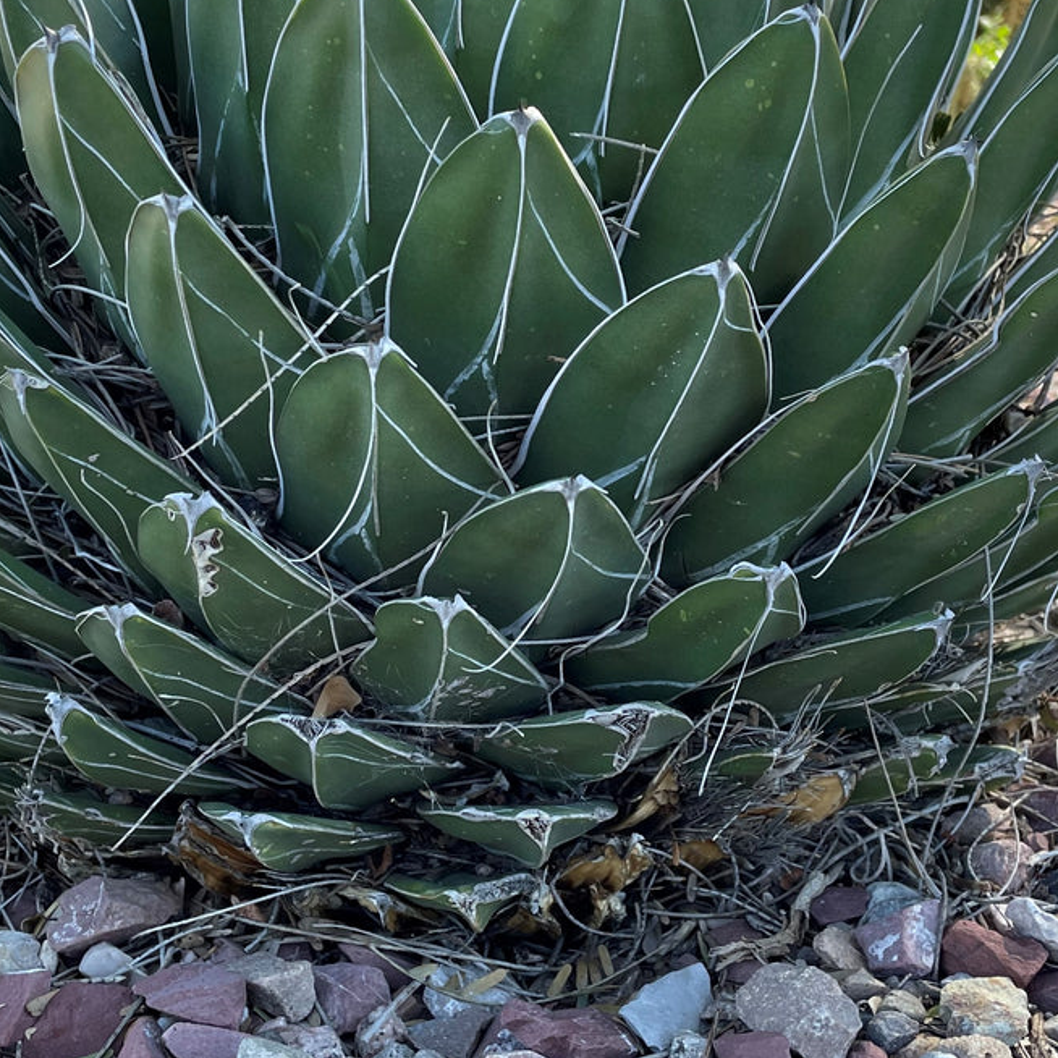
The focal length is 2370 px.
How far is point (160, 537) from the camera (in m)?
0.666
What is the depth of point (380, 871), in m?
0.730
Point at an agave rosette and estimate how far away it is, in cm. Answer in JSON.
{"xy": [437, 317], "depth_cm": 67.7}
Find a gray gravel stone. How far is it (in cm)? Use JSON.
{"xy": [799, 1011], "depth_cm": 71.8}
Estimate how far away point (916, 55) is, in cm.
72.2
